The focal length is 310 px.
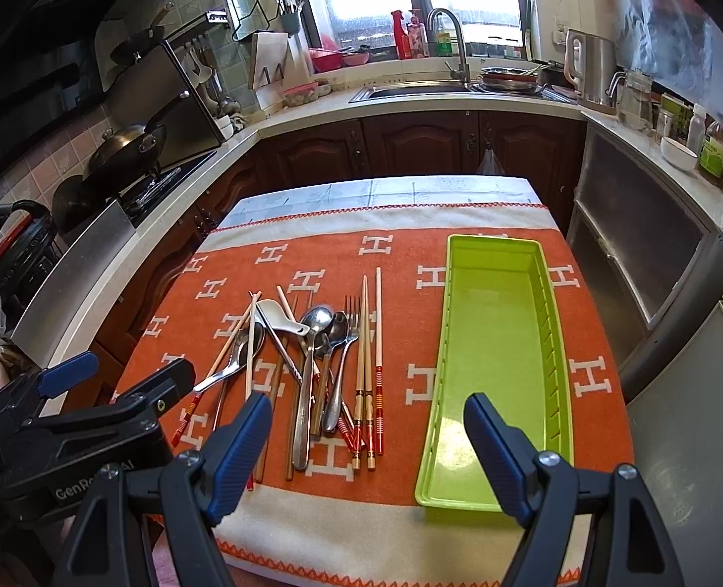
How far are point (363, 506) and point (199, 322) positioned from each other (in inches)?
13.41

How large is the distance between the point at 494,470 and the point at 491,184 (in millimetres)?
576

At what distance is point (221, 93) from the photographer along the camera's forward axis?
906mm

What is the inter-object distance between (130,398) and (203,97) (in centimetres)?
124.4

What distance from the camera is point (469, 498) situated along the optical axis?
7.69 inches

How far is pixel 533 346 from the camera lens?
27.9cm

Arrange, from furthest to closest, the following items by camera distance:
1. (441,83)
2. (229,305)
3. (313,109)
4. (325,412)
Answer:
(441,83) → (313,109) → (229,305) → (325,412)

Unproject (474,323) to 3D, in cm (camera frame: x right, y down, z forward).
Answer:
(12.5, 3.2, 31.6)

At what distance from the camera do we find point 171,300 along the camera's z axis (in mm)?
459

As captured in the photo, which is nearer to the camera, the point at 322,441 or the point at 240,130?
the point at 322,441

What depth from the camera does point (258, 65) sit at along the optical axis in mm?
833

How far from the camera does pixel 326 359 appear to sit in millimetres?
308

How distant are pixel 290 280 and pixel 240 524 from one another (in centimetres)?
32.1

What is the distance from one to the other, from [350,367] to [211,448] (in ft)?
0.78

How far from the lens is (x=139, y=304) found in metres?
0.49

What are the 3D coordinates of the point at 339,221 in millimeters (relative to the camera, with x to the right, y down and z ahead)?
(-38, -125, 512)

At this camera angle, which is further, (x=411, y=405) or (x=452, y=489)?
(x=411, y=405)

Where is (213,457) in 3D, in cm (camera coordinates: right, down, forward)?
(-4.5, 4.8, 7.3)

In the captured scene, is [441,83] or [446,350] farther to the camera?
[441,83]

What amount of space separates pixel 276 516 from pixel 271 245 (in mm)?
413

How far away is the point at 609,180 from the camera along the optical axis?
23.70 inches

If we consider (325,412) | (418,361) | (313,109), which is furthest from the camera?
(313,109)

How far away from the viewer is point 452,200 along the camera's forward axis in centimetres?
50.5
